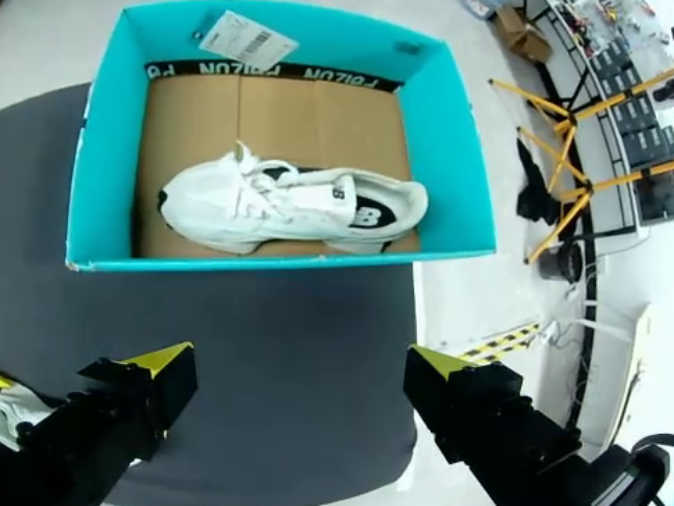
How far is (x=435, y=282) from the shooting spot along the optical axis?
4.493 ft

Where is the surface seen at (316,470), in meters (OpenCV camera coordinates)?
(-0.021, 0.333, 0.360)

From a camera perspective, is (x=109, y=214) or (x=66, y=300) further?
(x=66, y=300)

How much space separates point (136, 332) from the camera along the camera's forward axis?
0.30m

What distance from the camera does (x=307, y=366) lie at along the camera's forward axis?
368 mm

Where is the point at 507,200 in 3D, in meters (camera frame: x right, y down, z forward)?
(1.074, -0.312, 1.596)

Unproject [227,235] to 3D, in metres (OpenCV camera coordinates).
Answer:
(-0.112, -0.018, 0.287)

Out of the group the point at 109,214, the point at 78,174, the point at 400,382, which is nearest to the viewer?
the point at 78,174

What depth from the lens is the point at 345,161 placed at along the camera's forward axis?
401 mm

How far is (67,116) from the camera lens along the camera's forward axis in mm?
267

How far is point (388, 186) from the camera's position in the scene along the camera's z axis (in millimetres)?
327

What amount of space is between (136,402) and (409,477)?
71.10 inches

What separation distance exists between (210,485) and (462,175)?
1.810ft

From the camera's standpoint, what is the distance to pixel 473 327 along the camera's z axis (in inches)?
56.50

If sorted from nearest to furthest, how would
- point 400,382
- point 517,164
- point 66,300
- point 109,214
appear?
point 109,214
point 66,300
point 400,382
point 517,164

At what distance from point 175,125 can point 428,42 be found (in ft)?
1.17

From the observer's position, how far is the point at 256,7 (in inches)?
9.09

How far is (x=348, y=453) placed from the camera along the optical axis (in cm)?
37.8

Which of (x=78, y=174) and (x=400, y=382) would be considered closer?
(x=78, y=174)

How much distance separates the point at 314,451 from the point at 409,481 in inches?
57.08

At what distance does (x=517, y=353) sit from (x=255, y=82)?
1.98 metres

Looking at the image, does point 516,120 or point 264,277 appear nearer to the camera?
point 264,277

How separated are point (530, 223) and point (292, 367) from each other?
1913 millimetres
